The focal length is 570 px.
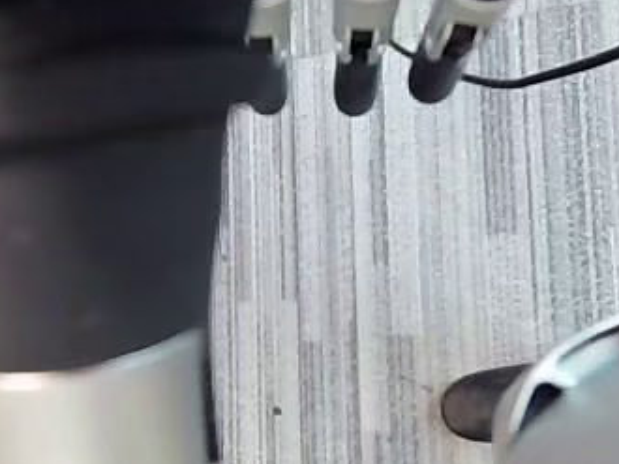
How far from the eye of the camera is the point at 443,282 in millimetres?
561

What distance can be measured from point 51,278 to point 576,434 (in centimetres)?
16.1

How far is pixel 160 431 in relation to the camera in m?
0.070

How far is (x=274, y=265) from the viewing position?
61.2 cm

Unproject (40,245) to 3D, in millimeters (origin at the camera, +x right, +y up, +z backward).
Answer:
(-29, -1, -59)

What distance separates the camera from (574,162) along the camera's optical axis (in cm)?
54.1

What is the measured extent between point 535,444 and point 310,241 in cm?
42.6

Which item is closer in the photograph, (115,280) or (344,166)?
(115,280)

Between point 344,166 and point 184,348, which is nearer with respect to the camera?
point 184,348

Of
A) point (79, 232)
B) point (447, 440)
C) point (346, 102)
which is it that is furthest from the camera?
point (447, 440)

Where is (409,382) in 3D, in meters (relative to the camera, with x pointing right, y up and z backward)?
(0.097, -0.147, -0.560)

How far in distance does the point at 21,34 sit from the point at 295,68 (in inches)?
23.87

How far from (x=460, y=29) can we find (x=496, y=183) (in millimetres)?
426

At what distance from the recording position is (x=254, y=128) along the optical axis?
0.636 m

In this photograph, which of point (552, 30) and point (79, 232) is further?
point (552, 30)

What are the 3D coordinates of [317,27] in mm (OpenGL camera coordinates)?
(8, 225, -628)

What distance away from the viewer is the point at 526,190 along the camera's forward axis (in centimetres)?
55.0

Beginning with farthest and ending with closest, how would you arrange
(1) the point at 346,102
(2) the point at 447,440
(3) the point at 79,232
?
1. (2) the point at 447,440
2. (1) the point at 346,102
3. (3) the point at 79,232

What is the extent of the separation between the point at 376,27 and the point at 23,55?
0.122 m

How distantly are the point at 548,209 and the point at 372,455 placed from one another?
0.290 meters

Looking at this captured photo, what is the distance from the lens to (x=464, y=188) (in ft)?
1.855

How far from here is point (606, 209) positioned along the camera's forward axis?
530mm

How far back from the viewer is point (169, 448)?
7.2cm
